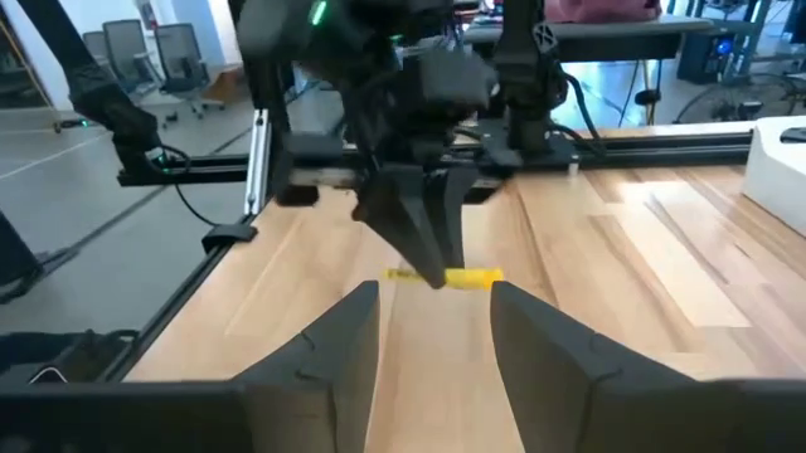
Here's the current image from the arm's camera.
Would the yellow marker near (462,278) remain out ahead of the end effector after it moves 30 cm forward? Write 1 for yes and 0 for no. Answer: 0
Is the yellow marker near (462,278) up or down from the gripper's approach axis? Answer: down
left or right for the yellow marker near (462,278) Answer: right
